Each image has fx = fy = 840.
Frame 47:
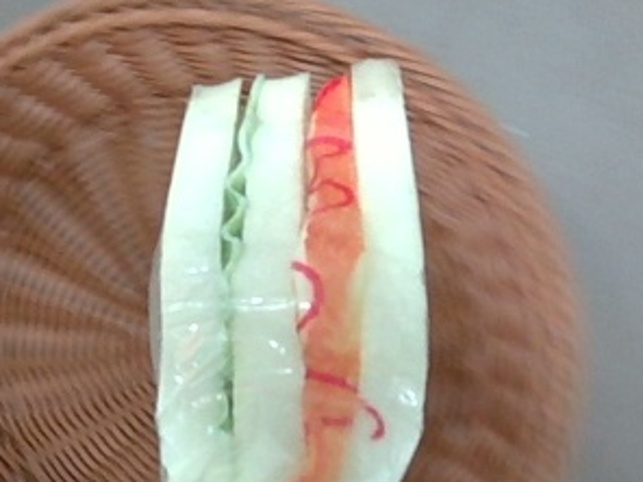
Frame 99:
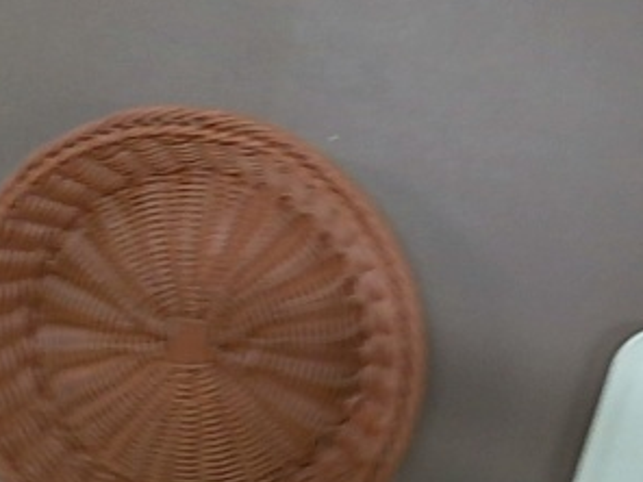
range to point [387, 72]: 53.7 centimeters.
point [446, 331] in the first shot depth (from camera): 36.3 centimeters.
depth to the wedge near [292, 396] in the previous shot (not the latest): 13.5 centimeters.
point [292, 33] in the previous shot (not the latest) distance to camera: 30.9 centimeters.
